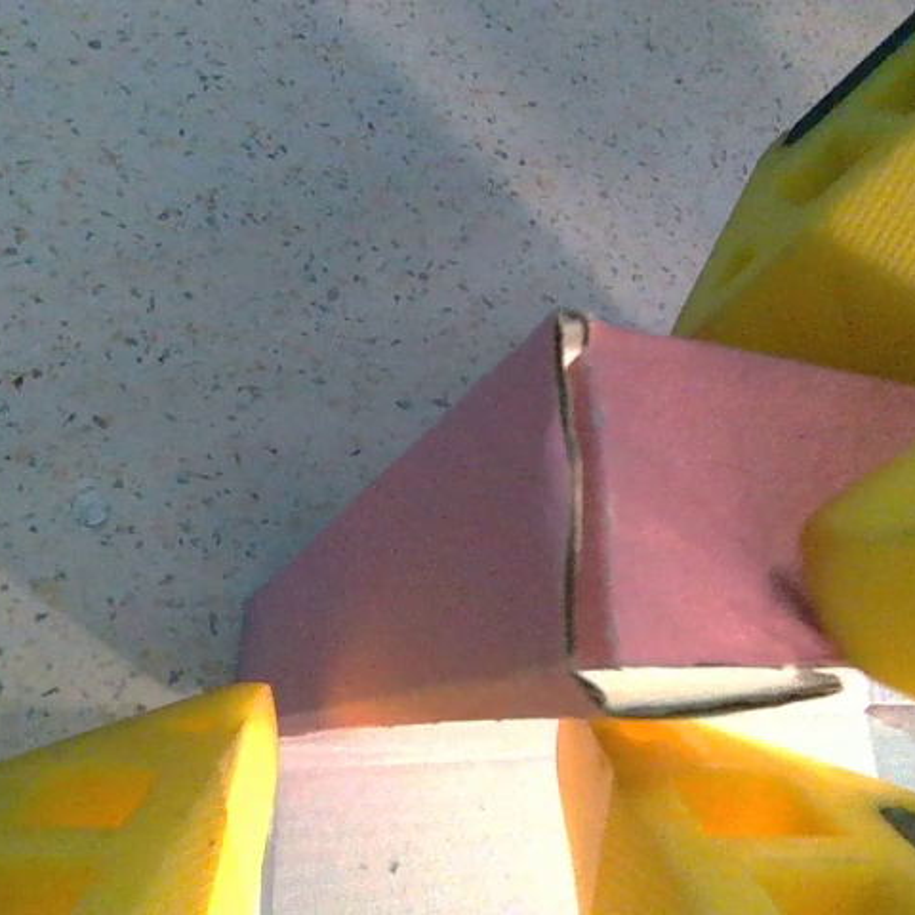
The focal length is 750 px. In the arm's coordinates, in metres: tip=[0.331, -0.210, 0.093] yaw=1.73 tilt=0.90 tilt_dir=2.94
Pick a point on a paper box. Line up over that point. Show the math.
Paper box: at (445, 572)
Going straight down, the gripper lands at: (416, 729)
Gap right in the picture ≈ -0.007 m, after correcting for the viewing angle (in raw pixels, the point is right of the landing spot)
Gap up in the picture ≈ 0.015 m
Picture right, in the arm's axes = (cos(yaw), sin(yaw)) = (cos(1.73), sin(1.73)) = (-0.159, 0.987)
Picture up, in the arm's axes = (-sin(yaw), cos(yaw)) = (-0.987, -0.159)
Move = gap right × picture right + gap up × picture up = -0.007 × (-0.159, 0.987) + 0.015 × (-0.987, -0.159) = (-0.014, -0.009) m
Goal = tip + move = (0.331, -0.210) + (-0.014, -0.009) = (0.317, -0.219) m
Distance to move = √((-0.014)² + (-0.009)²) = 0.017 m
Lined up before moving (within 0.02 m)? 0.017 < 0.02, so yes
